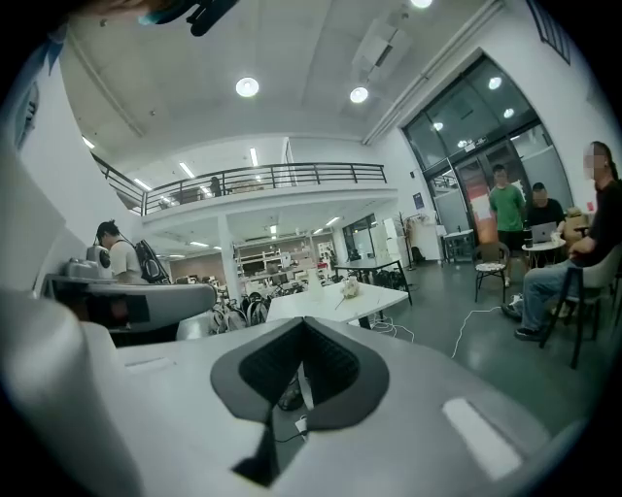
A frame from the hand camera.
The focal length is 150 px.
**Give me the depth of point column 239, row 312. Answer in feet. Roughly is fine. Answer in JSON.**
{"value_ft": 7}

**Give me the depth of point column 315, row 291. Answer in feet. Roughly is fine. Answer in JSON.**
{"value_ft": 3}

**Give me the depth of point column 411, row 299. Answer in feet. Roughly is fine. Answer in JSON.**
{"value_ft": 7}

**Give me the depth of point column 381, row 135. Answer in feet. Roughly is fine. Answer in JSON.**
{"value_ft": 14}

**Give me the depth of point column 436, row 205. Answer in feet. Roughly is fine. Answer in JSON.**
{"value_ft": 11}

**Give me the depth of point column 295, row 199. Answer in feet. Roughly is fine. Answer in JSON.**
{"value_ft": 12}

